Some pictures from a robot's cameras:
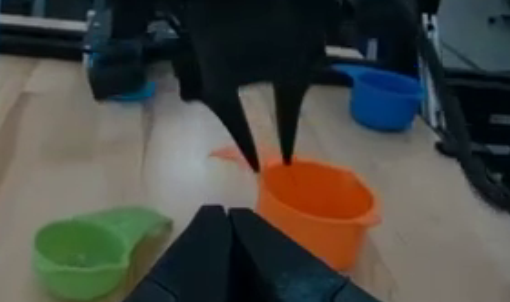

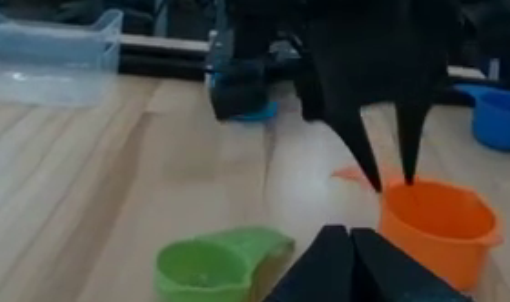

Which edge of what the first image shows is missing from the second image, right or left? right
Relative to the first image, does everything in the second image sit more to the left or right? right
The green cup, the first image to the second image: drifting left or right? right
